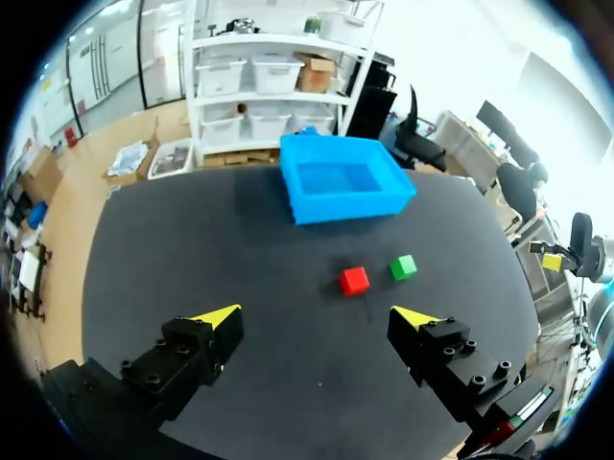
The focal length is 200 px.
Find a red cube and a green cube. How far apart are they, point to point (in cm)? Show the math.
Red cube: pixel (355, 282), depth: about 26.8 cm
Green cube: pixel (404, 267), depth: about 29.7 cm
Offset in the image plane: about 8.7 cm
Depth offset = 29.7 - 26.8 = 2.9 cm
Total distance = sqrt(offset in the image plane^2 + depth offset^2) = sqrt(8.7^2 + 2.9^2) = 9.2 cm
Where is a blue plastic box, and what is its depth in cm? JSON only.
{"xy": [340, 177], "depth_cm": 41.9}
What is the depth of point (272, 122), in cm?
124.8
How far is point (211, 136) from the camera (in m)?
1.201
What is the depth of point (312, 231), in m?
0.332
